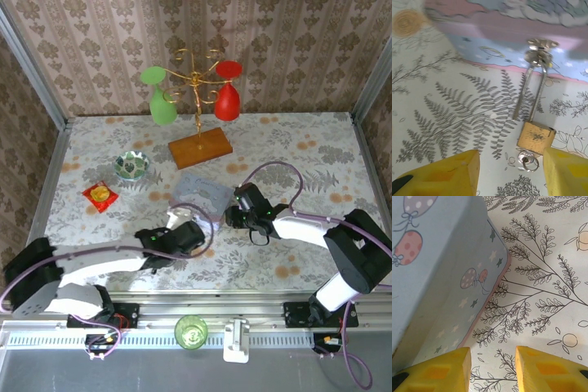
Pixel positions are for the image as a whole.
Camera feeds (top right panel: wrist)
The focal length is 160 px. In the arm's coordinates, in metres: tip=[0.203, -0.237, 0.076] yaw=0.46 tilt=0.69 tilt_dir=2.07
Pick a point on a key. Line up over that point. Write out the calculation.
Key: pixel (527, 160)
Where the gripper would land: (512, 148)
Offset right in the picture ≈ 0.013 m
Offset up in the picture ≈ -0.011 m
Picture right, in the arm's axes = (cos(yaw), sin(yaw)) = (cos(0.46), sin(0.46)) = (0.896, 0.444)
Picture up, in the arm's axes = (-sin(yaw), cos(yaw)) = (-0.444, 0.896)
Move = offset right × picture right + offset up × picture up = 0.013 × (0.896, 0.444) + (-0.011) × (-0.444, 0.896) = (0.017, -0.004) m
New position = tip + move = (0.203, -0.237) + (0.017, -0.004) = (0.220, -0.241) m
Distance to move = √(0.017² + (-0.004)²) = 0.017 m
Lined up to begin with (within 0.02 m)? 0.017 < 0.02, so yes
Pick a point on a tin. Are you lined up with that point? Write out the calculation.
Tin: pixel (482, 45)
Where the gripper would land: (512, 148)
Offset right in the picture ≈ -0.023 m
Offset up in the picture ≈ 0.087 m
Picture right, in the arm's axes = (cos(yaw), sin(yaw)) = (cos(0.46), sin(0.46)) = (0.896, 0.444)
Picture up, in the arm's axes = (-sin(yaw), cos(yaw)) = (-0.444, 0.896)
Move = offset right × picture right + offset up × picture up = -0.023 × (0.896, 0.444) + 0.087 × (-0.444, 0.896) = (-0.059, 0.068) m
New position = tip + move = (0.203, -0.237) + (-0.059, 0.068) = (0.144, -0.169) m
Distance to move = √((-0.059)² + 0.068²) = 0.090 m
Lined up (within 0.02 m)? 0.090 ≥ 0.02, so no
